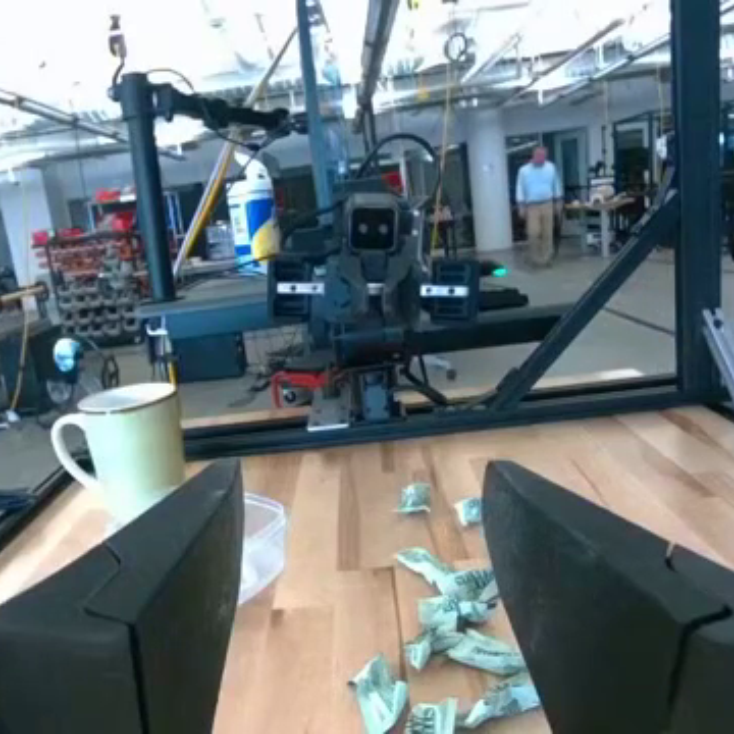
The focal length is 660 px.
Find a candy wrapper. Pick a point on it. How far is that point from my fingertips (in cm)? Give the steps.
Where the fingertips would meet: pixel (367, 489), depth ≈ 11.0 cm
Candy wrapper: pixel (378, 692), depth ≈ 30.3 cm
Forward = object depth - fingertip depth = 30.3 - 11.0 = 19.3 cm
Right of the fingertips ≈ 2.3 cm
Down from the fingertips ≈ 12.8 cm
Total distance = √(forward² + right² + down²) = √(19.3² + 2.3² + 12.8²) = 23.3 cm
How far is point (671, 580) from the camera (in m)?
0.066
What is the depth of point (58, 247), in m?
3.438
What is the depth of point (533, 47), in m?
3.387
